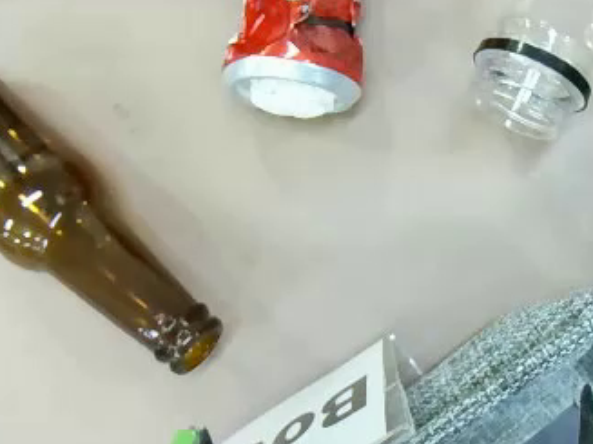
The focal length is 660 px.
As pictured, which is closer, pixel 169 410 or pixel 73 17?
pixel 169 410

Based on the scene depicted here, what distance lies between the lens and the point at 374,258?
253mm

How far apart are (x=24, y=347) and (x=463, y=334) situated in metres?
0.20

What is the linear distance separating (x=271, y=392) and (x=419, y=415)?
8.9 cm

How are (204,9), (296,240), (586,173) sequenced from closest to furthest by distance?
(586,173) < (296,240) < (204,9)

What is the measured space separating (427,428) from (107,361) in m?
0.16

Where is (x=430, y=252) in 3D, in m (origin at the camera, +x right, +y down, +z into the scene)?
(0.051, 0.012, 0.247)

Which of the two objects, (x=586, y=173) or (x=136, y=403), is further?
(x=136, y=403)

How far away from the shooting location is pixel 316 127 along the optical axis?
266mm

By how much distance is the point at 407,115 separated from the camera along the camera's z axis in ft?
0.84

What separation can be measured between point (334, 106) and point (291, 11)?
0.04 metres

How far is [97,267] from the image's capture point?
0.26 meters

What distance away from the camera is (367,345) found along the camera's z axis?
249 millimetres

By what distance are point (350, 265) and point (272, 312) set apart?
37mm

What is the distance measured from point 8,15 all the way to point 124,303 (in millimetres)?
181

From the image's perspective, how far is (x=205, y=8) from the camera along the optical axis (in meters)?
0.29

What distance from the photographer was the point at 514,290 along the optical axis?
0.777 feet

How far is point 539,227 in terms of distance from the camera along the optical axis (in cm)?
23.8

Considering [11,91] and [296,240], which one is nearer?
[296,240]

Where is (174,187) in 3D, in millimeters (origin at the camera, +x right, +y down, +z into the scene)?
(-52, -15, 279)

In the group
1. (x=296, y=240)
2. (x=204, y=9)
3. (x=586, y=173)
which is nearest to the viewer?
(x=586, y=173)

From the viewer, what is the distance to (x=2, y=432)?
28.9cm

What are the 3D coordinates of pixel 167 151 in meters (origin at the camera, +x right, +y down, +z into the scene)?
(-0.056, -0.031, 0.283)
